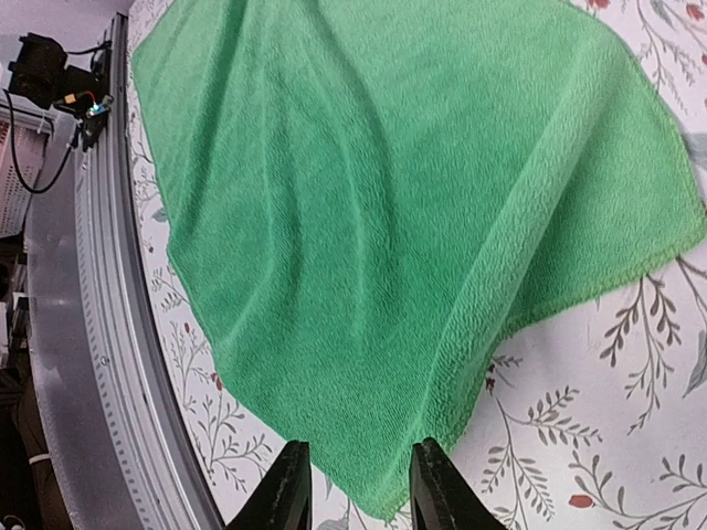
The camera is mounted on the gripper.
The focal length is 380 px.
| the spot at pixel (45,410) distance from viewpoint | 0.507 m |
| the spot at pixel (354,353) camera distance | 0.181 m |
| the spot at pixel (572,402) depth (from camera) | 0.130 m |
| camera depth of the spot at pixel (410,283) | 0.169 m |
